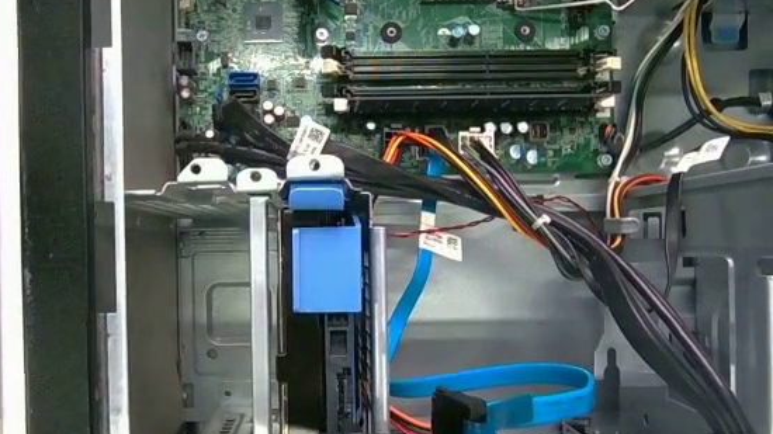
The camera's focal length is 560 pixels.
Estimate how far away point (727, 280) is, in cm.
22.8
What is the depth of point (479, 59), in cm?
30.6
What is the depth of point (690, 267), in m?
0.308
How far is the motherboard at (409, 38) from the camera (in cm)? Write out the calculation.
Actual size ≈ 24.5 cm
Endpoints: (177, 38), (613, 38)
Size in the image = 613 - 177 = 436 px
Depth = focal length * actual size / size in the image = 560 * 24.5 / 436 = 31.5 cm
